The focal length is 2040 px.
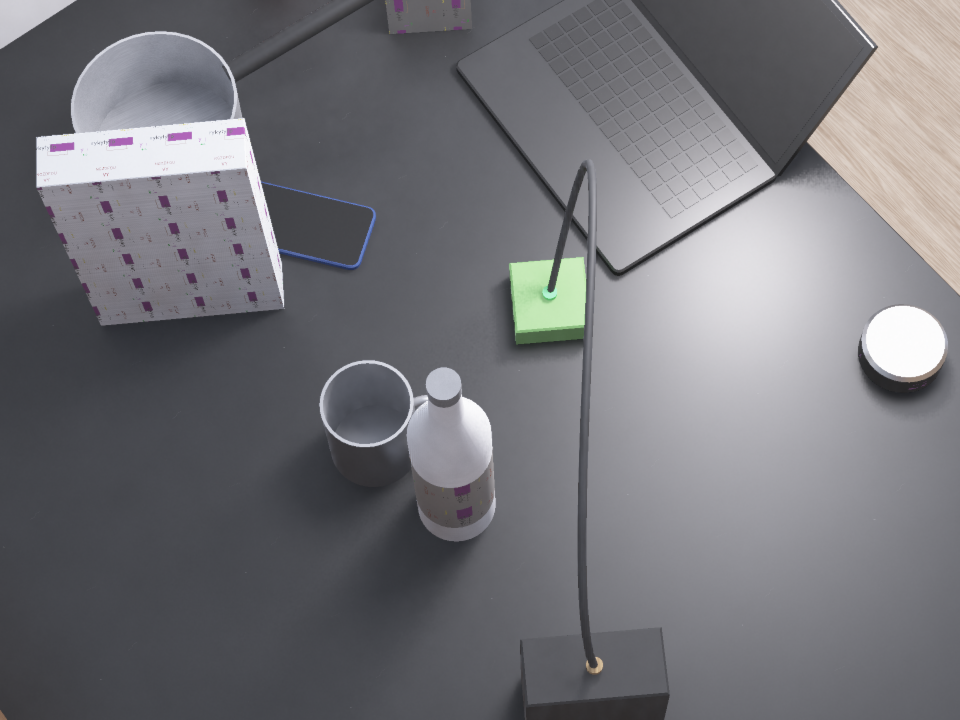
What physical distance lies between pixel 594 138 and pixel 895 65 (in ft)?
4.17

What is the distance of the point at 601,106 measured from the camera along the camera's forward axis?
216.3 cm

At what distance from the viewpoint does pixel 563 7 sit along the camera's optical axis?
221.5cm

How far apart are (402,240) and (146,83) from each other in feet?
1.10

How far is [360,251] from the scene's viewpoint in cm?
210.6

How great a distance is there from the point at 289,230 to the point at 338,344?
0.14 metres

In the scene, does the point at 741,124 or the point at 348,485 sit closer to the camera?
the point at 348,485

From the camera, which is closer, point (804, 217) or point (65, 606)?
point (65, 606)

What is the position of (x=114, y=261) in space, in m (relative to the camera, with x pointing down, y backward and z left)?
(-0.095, -1.962, 0.351)

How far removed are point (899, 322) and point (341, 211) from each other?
0.58 meters

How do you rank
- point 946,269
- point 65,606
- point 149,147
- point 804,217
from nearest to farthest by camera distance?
point 149,147
point 65,606
point 804,217
point 946,269

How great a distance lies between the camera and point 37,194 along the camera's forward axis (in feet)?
7.06

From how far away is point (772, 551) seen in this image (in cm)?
197.2

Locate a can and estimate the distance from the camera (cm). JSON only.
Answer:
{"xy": [902, 348], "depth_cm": 201.6}

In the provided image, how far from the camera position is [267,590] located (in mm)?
1970

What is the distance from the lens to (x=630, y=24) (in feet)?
7.23

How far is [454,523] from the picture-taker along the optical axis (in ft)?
6.35

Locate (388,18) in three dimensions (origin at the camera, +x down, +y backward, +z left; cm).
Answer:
(-36.6, -219.2, 9.8)

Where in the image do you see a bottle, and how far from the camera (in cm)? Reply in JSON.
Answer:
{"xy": [451, 460], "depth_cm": 180.3}
